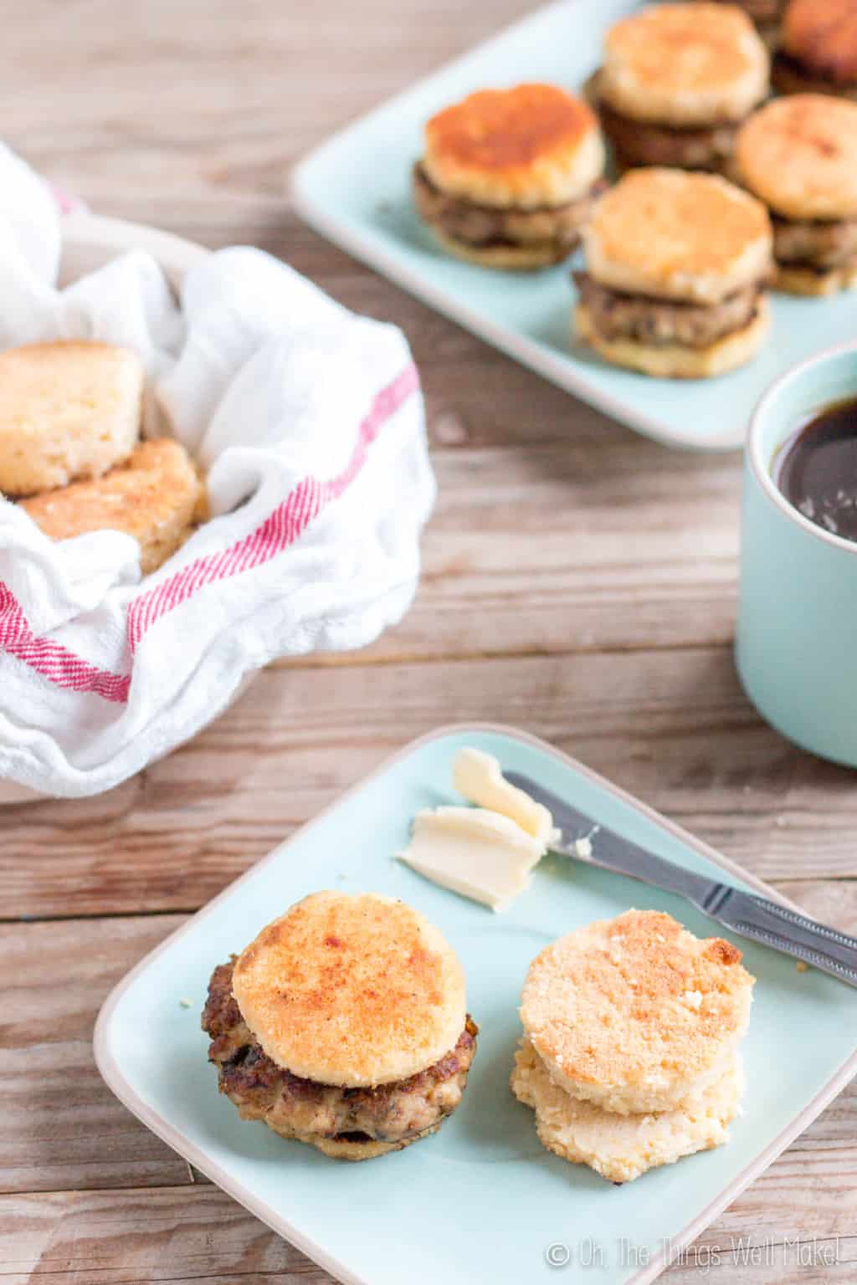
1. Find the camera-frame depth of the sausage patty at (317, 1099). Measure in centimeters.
approx. 58.2 cm
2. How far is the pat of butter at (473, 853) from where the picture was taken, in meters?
approx. 0.660 m
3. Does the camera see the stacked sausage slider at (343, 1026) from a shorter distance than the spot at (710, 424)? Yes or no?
yes
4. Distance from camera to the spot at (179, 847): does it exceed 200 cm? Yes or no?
no
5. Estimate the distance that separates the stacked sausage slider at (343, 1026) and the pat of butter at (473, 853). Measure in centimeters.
approx. 9.4 cm
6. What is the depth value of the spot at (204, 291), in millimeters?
approx. 749 mm
